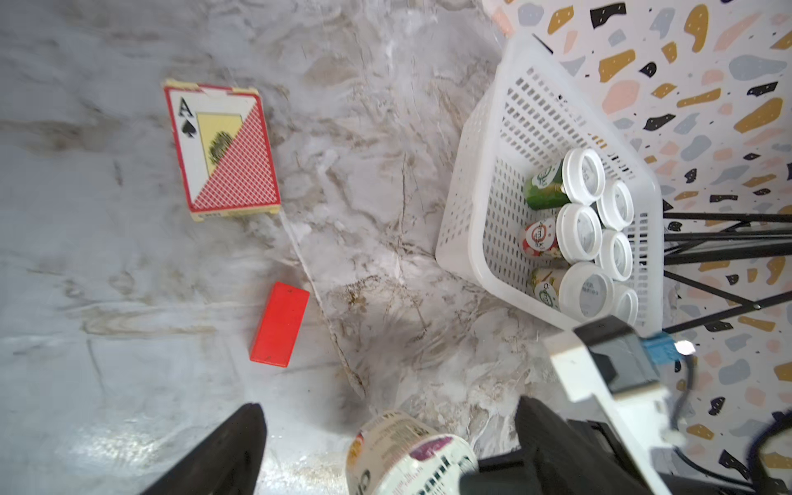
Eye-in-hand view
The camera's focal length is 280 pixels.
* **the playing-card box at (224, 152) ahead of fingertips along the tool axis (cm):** 16.3
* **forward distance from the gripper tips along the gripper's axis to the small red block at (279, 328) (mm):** 104
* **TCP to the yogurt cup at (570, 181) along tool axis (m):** 0.279
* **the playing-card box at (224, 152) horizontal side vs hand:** left
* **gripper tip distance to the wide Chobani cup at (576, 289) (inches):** 11.8
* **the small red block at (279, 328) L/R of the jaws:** left
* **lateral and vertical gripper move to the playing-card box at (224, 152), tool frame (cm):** left: 12.9, up: 5.9
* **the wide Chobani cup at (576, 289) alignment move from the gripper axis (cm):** right: 20.7, down: 8.3
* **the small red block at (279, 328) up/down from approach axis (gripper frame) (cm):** down: 5.3
